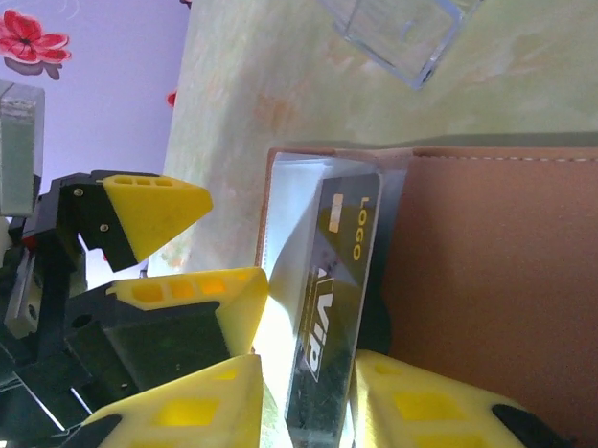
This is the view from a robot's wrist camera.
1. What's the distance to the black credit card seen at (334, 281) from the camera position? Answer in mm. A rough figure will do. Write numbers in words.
Ninety-seven millimetres
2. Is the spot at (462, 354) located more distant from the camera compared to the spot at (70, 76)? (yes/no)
No
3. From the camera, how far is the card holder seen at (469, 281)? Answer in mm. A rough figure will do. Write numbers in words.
Eighty-nine millimetres
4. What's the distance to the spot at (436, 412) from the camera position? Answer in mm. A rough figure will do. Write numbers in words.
Sixty-nine millimetres
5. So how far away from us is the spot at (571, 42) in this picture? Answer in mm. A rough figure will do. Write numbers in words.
Seventy-six millimetres
